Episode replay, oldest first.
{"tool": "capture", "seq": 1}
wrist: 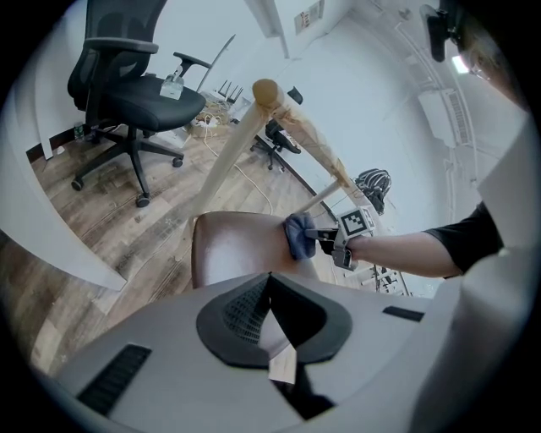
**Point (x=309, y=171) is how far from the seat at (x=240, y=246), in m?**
2.386

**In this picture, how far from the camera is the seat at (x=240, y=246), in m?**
0.283

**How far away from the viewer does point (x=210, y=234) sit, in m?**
0.248

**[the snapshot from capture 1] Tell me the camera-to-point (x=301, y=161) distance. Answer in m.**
2.263

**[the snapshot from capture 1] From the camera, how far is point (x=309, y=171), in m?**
2.328

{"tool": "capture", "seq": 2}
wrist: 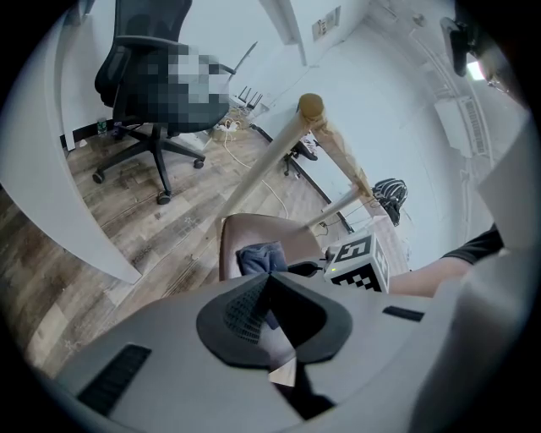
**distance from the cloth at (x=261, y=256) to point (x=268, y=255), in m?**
0.013

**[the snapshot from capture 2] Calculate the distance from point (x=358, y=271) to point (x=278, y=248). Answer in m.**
0.155

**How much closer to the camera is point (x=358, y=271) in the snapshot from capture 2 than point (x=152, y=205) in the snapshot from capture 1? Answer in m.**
0.406

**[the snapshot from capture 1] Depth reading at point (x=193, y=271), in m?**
0.194

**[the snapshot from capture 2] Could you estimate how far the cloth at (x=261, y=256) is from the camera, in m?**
0.237

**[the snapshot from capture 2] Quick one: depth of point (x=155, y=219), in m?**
0.490

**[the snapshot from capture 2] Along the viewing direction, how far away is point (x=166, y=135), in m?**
0.711

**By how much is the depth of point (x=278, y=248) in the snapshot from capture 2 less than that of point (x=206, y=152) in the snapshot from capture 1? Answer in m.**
0.794

